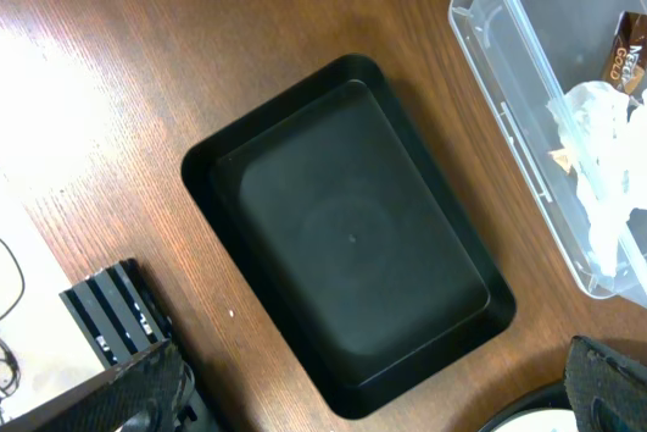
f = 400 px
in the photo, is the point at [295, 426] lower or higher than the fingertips lower
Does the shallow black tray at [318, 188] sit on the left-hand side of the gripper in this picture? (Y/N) Y
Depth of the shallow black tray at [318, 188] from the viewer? 364 mm
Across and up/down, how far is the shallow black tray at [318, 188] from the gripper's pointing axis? left 55 mm, then down 62 mm
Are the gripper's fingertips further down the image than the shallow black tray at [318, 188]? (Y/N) Y
